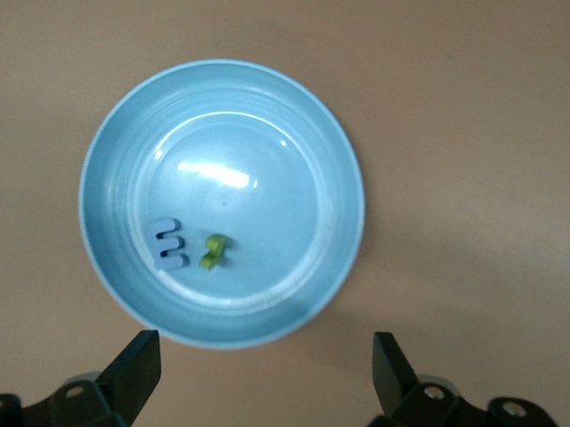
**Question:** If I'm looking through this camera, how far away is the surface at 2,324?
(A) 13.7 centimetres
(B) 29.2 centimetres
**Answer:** B

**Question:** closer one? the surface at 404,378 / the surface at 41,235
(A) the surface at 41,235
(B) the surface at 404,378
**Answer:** B

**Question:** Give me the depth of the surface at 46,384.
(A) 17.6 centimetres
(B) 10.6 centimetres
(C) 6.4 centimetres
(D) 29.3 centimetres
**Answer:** D

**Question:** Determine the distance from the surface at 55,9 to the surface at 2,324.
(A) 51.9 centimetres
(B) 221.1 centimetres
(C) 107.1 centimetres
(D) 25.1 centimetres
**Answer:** D

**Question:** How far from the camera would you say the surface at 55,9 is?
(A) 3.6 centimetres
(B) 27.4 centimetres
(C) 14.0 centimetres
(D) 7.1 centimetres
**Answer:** B

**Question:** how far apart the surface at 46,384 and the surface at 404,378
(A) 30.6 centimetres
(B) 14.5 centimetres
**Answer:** A

